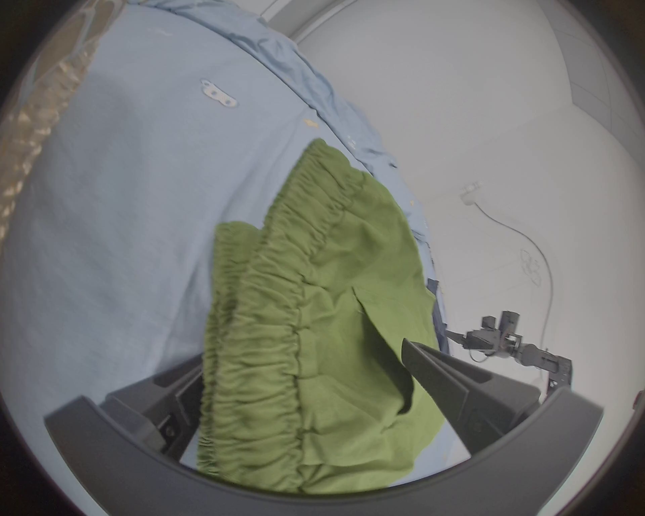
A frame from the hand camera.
**Question:** Out of the surface at [267, 154] and the surface at [429, 251], which is closer in? Answer in a sentence.
**Answer:** The surface at [267, 154] is in front.

**Question:** Tell me the distance from the viewpoint to the surface at [281, 110]. Answer in a sentence.
**Answer:** The depth is 0.21 m.

**Question:** Please tell me the depth of the surface at [296, 135] as seen from the camera. Answer in a sentence.
**Answer:** The depth is 0.21 m.

**Question:** Give an estimate of the distance between the surface at [267, 154] and the surface at [201, 143]. Answer in a sentence.
**Answer:** I get 0.06 m.

